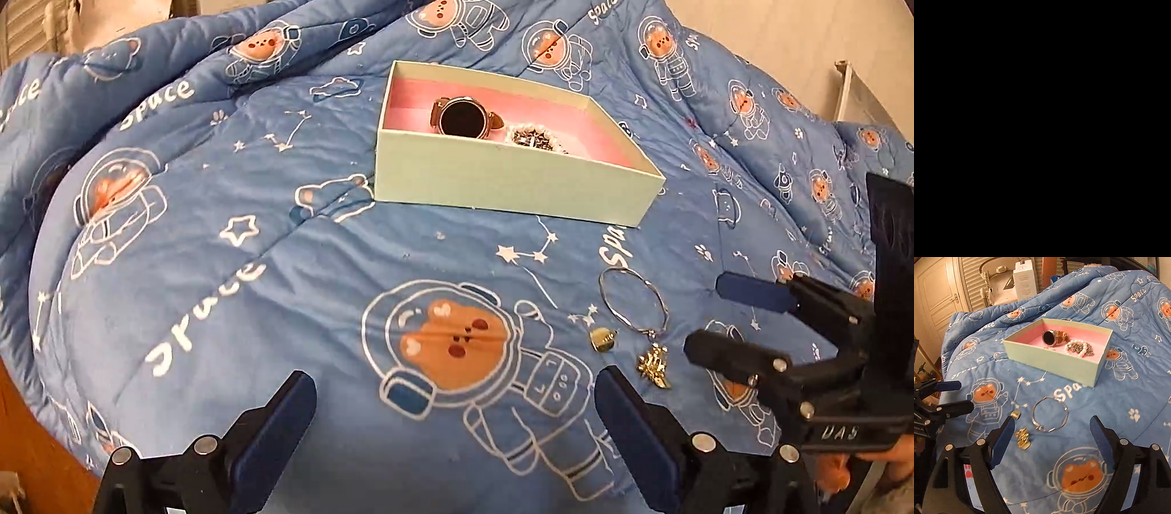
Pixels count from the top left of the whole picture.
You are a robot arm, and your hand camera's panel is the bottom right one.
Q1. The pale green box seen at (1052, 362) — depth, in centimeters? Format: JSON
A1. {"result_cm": 19.5}

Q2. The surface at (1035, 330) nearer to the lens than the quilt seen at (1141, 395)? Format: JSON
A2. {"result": false}

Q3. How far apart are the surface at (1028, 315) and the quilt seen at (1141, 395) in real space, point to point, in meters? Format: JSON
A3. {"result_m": 0.415}

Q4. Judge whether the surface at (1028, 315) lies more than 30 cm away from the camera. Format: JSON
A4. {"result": true}

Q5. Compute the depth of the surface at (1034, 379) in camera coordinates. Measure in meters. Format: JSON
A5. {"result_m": 0.213}

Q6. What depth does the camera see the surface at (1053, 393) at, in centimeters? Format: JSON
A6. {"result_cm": 18.6}

